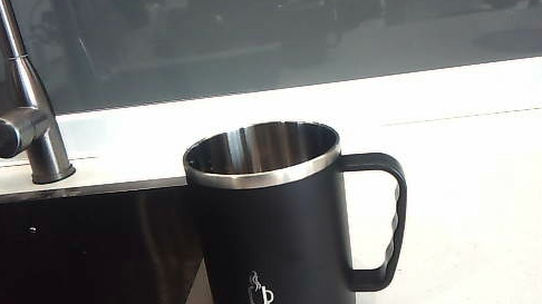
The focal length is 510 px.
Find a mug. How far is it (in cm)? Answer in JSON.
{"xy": [265, 182], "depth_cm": 23.1}
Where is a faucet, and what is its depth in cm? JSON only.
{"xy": [27, 128], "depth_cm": 53.1}
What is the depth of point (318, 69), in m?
0.604
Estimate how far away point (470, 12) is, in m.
0.565
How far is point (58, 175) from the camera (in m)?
0.586
